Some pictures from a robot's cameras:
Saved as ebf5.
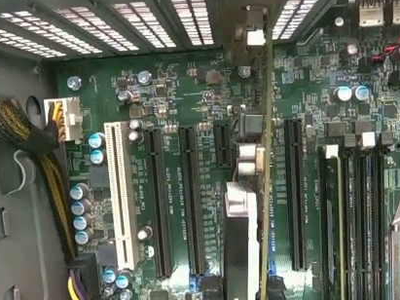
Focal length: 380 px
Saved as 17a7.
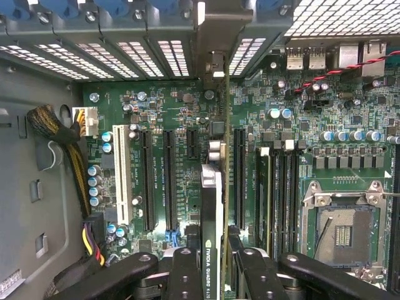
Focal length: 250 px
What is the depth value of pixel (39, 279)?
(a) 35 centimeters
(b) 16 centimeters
b
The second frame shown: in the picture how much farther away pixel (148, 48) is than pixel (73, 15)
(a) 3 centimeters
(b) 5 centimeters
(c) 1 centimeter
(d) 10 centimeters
a
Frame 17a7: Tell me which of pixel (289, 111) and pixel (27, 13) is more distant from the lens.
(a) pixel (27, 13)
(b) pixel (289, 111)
b
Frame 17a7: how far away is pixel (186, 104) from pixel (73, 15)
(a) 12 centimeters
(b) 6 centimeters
a
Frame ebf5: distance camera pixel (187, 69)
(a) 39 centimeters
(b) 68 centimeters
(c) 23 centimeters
c
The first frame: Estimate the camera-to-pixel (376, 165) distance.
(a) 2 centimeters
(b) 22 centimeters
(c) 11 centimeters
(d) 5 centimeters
b
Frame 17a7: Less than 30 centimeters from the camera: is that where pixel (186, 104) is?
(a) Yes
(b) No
a
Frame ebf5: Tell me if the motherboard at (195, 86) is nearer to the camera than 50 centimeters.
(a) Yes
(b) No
a
